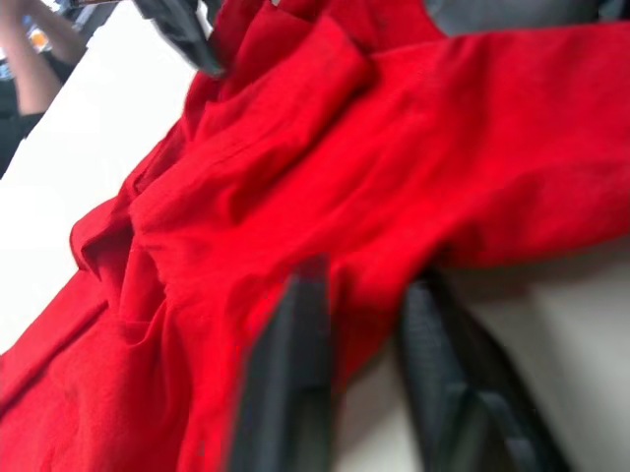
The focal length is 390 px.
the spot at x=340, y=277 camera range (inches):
3
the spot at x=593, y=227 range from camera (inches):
3
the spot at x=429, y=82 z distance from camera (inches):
4
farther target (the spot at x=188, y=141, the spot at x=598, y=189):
spot at x=188, y=141
